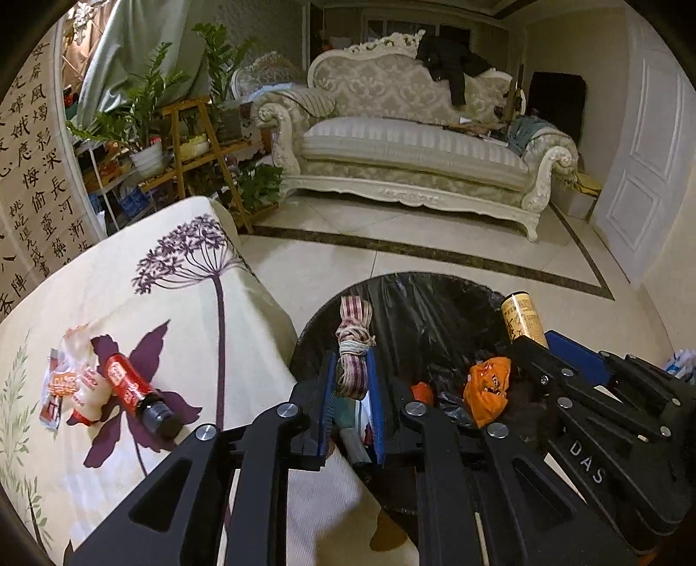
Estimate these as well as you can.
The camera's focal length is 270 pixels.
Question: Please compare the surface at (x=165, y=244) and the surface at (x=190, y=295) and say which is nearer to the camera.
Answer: The surface at (x=190, y=295).

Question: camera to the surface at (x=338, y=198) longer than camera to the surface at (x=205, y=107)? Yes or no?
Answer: Yes.

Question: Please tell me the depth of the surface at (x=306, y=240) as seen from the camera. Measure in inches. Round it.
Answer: 51 inches.

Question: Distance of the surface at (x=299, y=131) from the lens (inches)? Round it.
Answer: 50 inches.

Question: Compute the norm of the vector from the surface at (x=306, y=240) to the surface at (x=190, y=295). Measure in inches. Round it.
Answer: 45 inches.

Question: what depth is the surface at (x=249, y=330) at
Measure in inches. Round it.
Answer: 6 inches.

